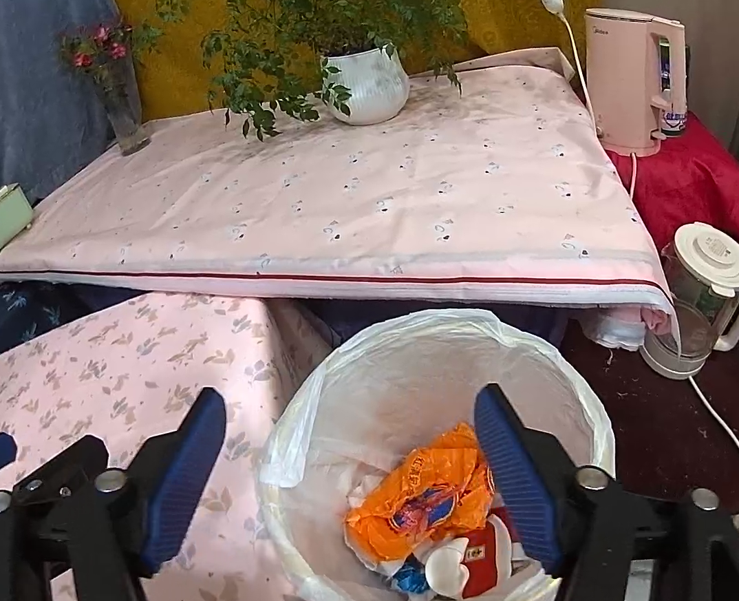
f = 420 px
- Point to an orange wrapper.
- (420, 502)
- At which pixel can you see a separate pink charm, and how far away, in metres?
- I can't see the separate pink charm here.
- Which is further into the scene, point (127, 80) or point (366, 87)? Tell me briefly.
- Farther: point (127, 80)
- how far away is the pink kettle from the camera in this shot
(Unit: metres) Round it. Tell me briefly.
- About 0.52 metres from the camera.
